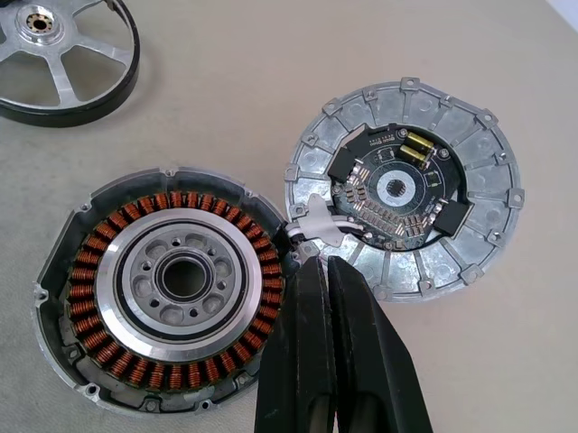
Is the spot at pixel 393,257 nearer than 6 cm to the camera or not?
No
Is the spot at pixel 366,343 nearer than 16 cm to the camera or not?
Yes
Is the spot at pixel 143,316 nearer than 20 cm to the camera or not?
Yes
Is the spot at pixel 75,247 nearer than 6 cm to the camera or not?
No
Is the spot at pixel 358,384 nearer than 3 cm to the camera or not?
No
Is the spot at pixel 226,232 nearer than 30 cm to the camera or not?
Yes
